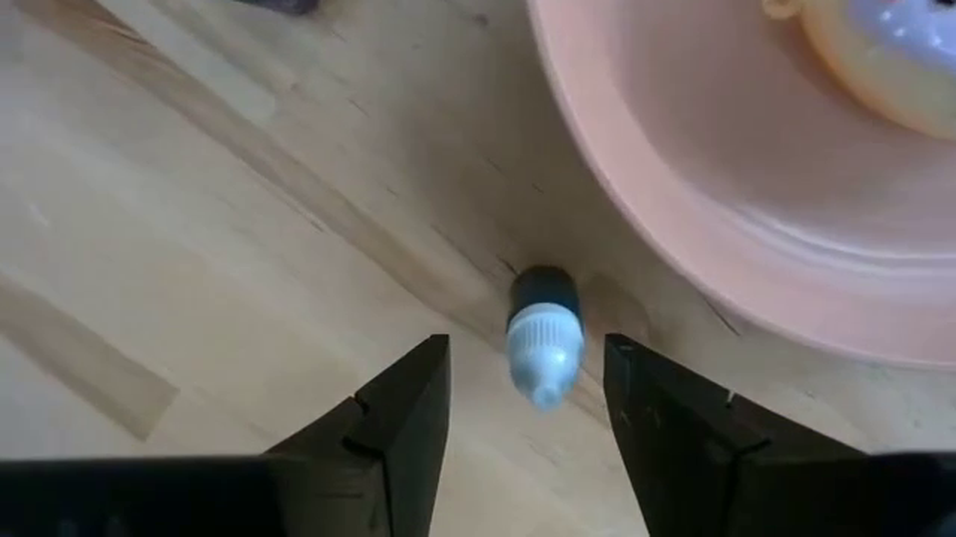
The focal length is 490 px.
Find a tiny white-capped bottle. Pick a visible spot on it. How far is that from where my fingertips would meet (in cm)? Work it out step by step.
Where the fingertips would meet: pixel (532, 352), depth ≈ 10.9 cm
Tiny white-capped bottle: pixel (545, 328), depth ≈ 10.3 cm
Ahead = object depth - fingertip depth = 10.3 - 10.9 = -0.6 cm
Right of the fingertips ≈ 0.2 cm
Down from the fingertips ≈ -0.6 cm
Straight-line distance = sqrt(ahead^2 + right^2 + down^2) = sqrt((-0.6)^2 + 0.2^2 + (-0.6)^2) = 0.9 cm
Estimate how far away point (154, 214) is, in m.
0.139
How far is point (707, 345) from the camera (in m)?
0.134
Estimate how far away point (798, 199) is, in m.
0.107
